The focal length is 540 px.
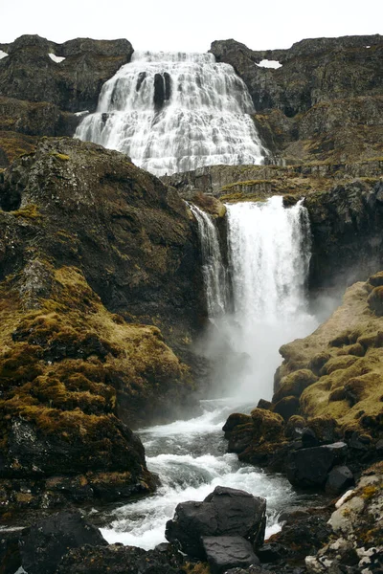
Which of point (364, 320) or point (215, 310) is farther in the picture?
point (215, 310)

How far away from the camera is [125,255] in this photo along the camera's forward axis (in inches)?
1725

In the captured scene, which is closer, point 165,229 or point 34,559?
point 34,559

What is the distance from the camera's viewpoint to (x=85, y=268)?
40094mm

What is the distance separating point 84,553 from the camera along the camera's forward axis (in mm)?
14859

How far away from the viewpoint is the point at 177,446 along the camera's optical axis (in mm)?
29547

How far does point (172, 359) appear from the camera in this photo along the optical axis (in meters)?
38.8

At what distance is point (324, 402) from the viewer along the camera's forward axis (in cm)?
2898

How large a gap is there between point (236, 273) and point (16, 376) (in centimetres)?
3574

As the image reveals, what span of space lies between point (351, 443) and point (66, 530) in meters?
12.8

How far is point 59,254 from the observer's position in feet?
126

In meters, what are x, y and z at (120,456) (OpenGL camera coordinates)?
(-2.85, -6.79, -21.77)

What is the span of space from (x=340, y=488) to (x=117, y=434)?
29.8 feet

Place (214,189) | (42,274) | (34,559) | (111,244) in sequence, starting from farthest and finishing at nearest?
(214,189) > (111,244) > (42,274) > (34,559)

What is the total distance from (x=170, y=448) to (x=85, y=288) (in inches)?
539

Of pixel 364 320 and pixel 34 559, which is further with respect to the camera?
pixel 364 320

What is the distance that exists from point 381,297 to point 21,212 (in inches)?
1022

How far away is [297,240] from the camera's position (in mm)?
58625

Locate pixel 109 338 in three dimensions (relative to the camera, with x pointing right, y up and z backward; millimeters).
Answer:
(-5364, -3356, -35688)

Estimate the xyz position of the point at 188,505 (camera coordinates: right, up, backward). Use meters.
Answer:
(-0.11, -7.12, -17.72)

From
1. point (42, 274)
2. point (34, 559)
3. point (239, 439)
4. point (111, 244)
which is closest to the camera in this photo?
point (34, 559)

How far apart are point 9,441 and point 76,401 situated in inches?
121

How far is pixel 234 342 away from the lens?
174 feet
